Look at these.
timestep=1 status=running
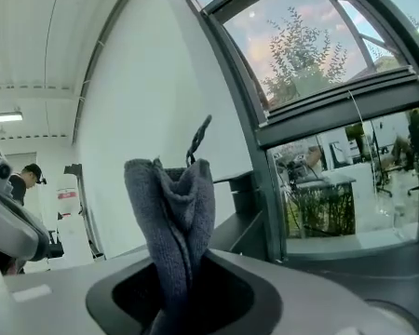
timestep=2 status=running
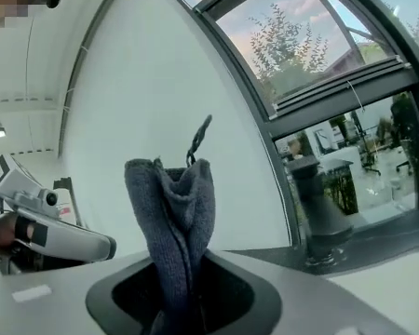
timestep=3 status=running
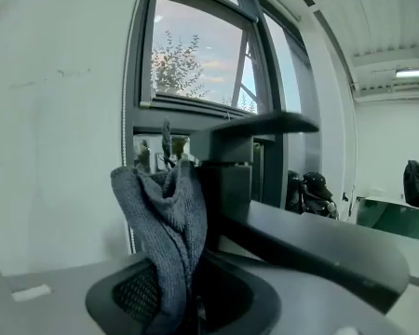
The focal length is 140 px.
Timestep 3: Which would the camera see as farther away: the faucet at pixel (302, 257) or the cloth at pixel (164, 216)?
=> cloth
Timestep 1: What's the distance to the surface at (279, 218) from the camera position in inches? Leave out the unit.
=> 23.2
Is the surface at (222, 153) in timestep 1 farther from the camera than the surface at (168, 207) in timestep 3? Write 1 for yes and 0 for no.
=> 1
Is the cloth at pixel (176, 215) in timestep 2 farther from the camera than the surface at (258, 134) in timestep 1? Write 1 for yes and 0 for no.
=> 0
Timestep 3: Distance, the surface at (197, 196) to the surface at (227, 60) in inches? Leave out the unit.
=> 32.0
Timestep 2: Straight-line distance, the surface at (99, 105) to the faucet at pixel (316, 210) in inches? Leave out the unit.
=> 47.8
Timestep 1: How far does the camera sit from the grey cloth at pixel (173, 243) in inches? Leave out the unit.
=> 2.9
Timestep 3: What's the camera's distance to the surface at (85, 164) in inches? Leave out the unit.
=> 4.6
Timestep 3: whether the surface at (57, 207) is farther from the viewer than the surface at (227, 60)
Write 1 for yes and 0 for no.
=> 0
